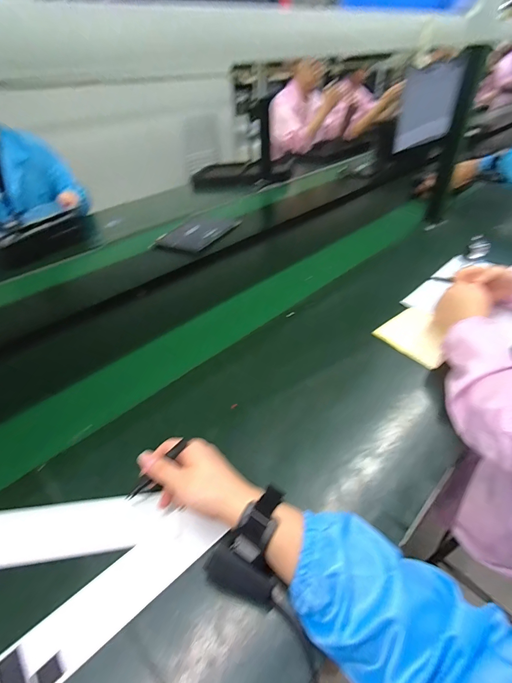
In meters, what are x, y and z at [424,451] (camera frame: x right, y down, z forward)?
(0.248, 0.163, 0.503)

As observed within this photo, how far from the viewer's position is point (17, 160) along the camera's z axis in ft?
3.810

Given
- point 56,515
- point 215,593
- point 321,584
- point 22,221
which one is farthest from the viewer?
point 22,221

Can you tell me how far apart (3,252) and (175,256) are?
478 millimetres

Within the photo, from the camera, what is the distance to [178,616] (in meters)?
0.342

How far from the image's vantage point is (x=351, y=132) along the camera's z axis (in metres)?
2.048

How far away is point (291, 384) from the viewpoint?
1.844 ft

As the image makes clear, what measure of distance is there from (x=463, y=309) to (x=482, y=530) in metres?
0.402

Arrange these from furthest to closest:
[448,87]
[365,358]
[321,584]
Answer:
[448,87] → [365,358] → [321,584]

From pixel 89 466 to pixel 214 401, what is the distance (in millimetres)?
190

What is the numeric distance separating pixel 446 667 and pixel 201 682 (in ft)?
0.686

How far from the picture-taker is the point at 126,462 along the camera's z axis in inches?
17.62

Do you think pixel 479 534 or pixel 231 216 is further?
pixel 231 216

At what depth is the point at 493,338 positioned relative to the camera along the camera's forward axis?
508 mm

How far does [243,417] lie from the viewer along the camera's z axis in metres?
0.518

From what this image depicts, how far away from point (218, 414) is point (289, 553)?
232 millimetres

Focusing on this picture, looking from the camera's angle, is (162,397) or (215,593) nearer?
(215,593)

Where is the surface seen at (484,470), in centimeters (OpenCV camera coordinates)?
(41.1, 23.3, 61.4)

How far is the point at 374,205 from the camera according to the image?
1255 mm

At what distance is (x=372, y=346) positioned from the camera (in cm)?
61.7

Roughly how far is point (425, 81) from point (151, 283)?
1210mm

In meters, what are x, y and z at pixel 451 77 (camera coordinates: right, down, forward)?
(0.663, -0.896, 1.157)

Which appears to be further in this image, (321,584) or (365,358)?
(365,358)
